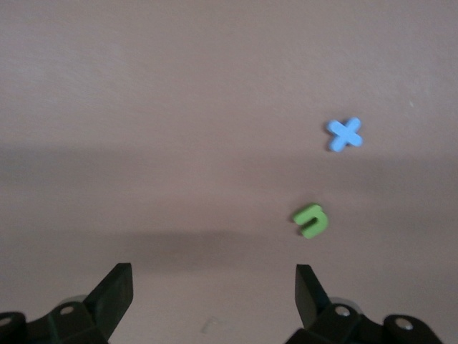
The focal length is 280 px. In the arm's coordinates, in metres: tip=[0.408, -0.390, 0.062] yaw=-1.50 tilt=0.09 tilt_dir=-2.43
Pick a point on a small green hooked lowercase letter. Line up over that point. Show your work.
Small green hooked lowercase letter: pixel (310, 218)
Spot straight below the gripper: (214, 235)
Gap right in the picture ≈ 0.079 m
Gap up in the picture ≈ 0.015 m
Picture right, in the arm's axes = (cos(yaw), sin(yaw)) = (cos(-1.50), sin(-1.50)) = (0.071, -0.997)
Picture up, in the arm's axes = (-sin(yaw), cos(yaw)) = (0.997, 0.071)
Move = gap right * picture right + gap up * picture up = 0.079 * (0.071, -0.997) + 0.015 * (0.997, 0.071) = (0.021, -0.078) m
Target = tip + move = (0.408, -0.390) + (0.021, -0.078) = (0.429, -0.468) m
Distance to move = sqrt(0.021^2 + (-0.078)^2) = 0.081 m
Lined up before moving (within 0.02 m)? 0.081 >= 0.02, so no
